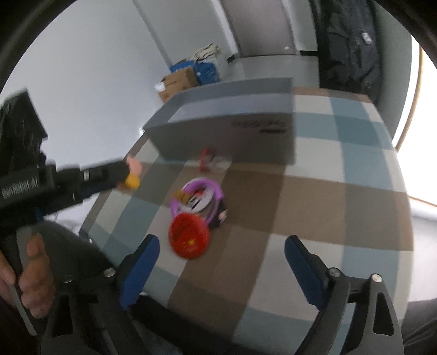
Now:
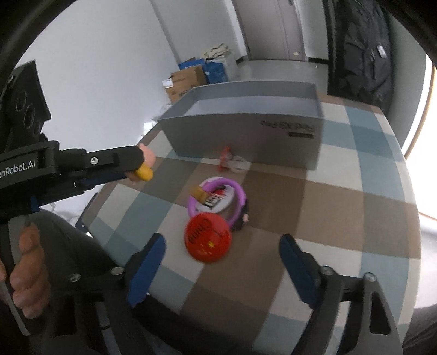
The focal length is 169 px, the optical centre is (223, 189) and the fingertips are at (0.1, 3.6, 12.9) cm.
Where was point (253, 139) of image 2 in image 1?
[229, 140]
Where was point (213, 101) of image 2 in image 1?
[195, 105]
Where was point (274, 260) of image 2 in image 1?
[252, 255]
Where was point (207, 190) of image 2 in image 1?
[188, 191]
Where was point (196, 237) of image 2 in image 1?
[178, 236]
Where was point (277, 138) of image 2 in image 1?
[251, 137]
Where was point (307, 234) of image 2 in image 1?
[284, 228]
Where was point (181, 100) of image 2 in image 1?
[164, 108]
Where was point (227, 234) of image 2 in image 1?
[206, 232]
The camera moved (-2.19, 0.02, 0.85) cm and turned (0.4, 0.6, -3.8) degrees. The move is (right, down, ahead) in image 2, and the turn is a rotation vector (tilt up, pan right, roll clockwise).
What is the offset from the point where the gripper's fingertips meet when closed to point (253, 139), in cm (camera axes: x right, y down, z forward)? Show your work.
In image 1: (229, 140)
Lens distortion: small
Corrected for the turn = (229, 140) rotated by (-0.4, -0.6, 3.8) degrees = (230, 142)
Disparity in x = 230 - 253 = -23 px
Pixels from centre = 230 - 223 = 7 px
Depth = (focal length * move right - pixels from centre * move ahead) / disparity = (169 * (-2.19) - 7 * 0.85) / (-23) = (-370.11 - 5.95) / (-23) = -376.06 / (-23) = 16.4 cm
Right of the camera ≈ 3.0 cm
Down from the camera ≈ -5.1 cm
From the fingertips = (right, down, depth) - fingertips = (3.0, -5.1, 16.4) - (0.1, 3.6, 12.9) = (2.9, -8.7, 3.5) cm
Would the fingertips close on that exact spot? no
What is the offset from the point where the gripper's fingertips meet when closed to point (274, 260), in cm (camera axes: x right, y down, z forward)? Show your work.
In image 1: (252, 255)
Lens distortion: too large to triangulate
Estimated depth ≈ 11.8 cm
Right of the camera ≈ 3.9 cm
Down from the camera ≈ 5.5 cm
From the fingertips = (right, down, depth) - fingertips = (3.9, 5.5, 11.8) - (0.1, 3.6, 12.9) = (3.8, 1.9, -1.1) cm
Would the fingertips close on that exact spot? maybe
